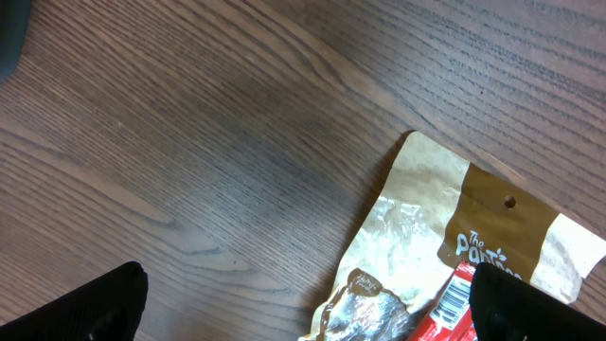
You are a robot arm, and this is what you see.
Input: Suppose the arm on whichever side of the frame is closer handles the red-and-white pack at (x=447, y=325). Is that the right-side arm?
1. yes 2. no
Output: 1. yes
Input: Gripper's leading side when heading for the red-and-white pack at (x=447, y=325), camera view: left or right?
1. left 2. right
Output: 2. right
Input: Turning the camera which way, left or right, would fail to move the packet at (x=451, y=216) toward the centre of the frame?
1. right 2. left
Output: 2. left
